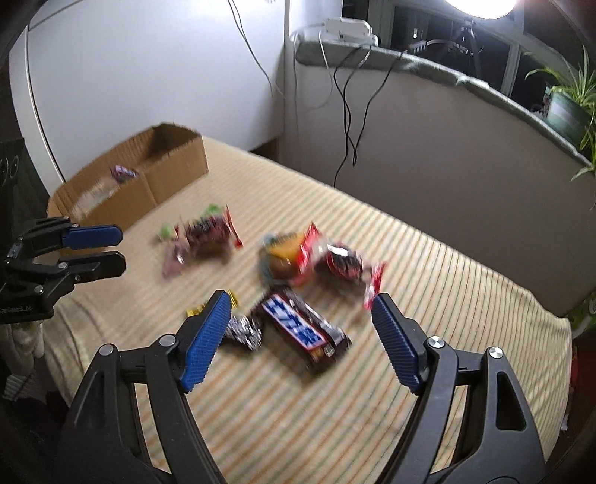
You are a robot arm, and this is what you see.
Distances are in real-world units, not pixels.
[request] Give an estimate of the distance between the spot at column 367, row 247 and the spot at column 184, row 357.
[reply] About 8.3 inches apart.
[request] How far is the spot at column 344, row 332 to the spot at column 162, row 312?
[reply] approx 6.5 inches
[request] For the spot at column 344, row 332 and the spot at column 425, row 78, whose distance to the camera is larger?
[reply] The spot at column 425, row 78.
